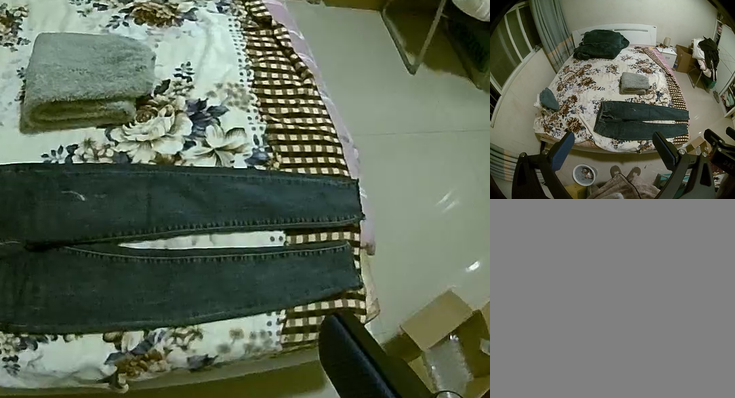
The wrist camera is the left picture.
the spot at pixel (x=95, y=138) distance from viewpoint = 853mm
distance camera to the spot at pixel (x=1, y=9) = 1010mm
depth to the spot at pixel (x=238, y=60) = 1032mm
